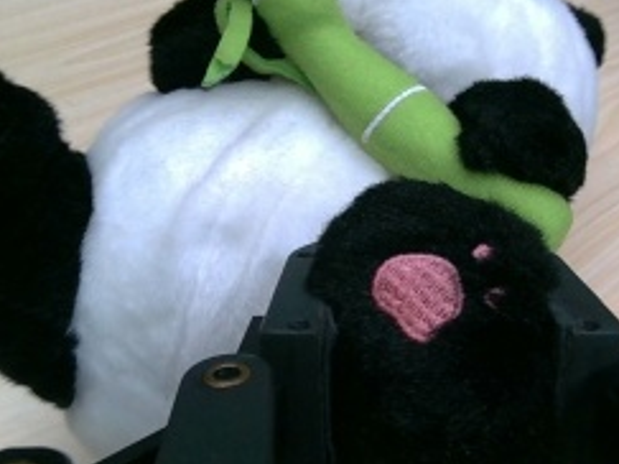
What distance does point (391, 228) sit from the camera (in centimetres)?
7.9

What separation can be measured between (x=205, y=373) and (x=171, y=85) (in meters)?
0.070

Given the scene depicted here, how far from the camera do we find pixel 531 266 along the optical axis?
75 mm

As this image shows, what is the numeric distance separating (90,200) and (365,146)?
5.0cm

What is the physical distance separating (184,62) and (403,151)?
0.051m

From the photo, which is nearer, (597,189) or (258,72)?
(258,72)

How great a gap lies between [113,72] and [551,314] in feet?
0.857

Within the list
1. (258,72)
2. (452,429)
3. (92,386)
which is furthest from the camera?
(258,72)

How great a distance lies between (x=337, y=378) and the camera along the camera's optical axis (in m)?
0.074

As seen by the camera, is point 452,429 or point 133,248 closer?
point 452,429

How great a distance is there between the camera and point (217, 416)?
0.200ft

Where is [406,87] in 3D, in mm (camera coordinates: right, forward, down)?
(17, 99, -26)

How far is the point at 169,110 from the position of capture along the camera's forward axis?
0.111 m

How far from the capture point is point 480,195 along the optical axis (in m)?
0.096

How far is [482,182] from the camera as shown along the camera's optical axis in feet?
0.316

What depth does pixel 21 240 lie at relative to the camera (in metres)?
0.095

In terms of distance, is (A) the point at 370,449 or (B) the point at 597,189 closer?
(A) the point at 370,449

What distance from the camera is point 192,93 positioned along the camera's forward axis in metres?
0.116

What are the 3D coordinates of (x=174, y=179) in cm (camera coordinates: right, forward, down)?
(-2.3, 10.1, -0.9)

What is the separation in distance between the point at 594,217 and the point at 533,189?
18.1 cm

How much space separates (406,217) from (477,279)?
1.3cm

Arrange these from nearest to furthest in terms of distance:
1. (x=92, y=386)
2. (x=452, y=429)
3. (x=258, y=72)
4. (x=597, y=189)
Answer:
(x=452, y=429) → (x=92, y=386) → (x=258, y=72) → (x=597, y=189)

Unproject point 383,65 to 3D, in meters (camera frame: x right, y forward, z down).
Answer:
(0.014, 0.101, -0.030)
